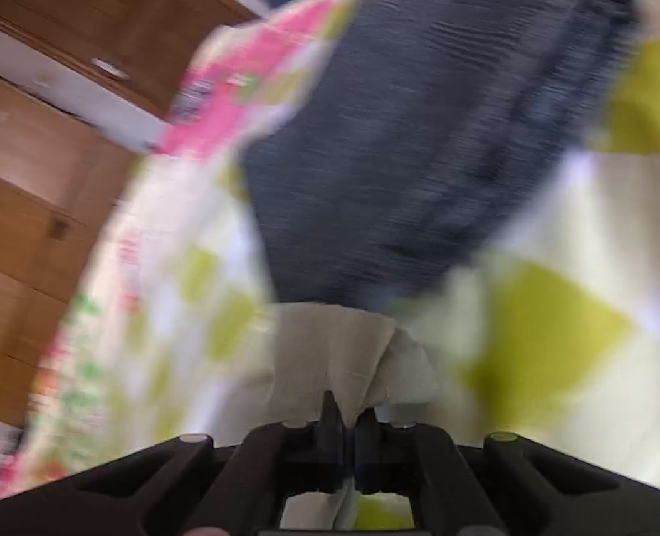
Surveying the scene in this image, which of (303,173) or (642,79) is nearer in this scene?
(642,79)

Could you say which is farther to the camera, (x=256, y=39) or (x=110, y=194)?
(x=110, y=194)

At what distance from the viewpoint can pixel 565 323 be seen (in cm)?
14.5

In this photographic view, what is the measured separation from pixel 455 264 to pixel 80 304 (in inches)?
44.11

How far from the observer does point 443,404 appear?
0.560 feet

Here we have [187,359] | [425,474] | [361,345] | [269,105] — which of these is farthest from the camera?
[269,105]

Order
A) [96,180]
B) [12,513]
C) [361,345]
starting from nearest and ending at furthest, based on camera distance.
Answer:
1. [12,513]
2. [361,345]
3. [96,180]

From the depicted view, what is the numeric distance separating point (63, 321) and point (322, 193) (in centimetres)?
237.4

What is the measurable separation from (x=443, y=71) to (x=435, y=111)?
30mm

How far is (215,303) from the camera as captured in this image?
39.2 cm

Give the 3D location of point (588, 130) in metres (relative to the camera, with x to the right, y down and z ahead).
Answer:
(0.107, -0.059, 0.169)

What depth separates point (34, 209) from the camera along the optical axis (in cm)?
196.4

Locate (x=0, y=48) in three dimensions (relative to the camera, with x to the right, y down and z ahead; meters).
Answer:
(-1.951, -1.321, 2.046)

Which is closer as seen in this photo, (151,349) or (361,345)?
(361,345)

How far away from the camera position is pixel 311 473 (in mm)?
89

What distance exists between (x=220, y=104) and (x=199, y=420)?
25.68 inches

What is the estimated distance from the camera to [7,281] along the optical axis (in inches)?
77.56

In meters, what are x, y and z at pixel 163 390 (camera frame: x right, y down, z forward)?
(-0.159, 0.115, 0.416)

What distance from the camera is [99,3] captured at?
2.26 meters

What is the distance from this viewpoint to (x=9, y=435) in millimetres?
2034

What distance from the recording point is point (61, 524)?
5.2 cm

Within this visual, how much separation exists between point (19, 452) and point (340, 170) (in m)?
1.67

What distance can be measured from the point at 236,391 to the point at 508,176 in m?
0.21
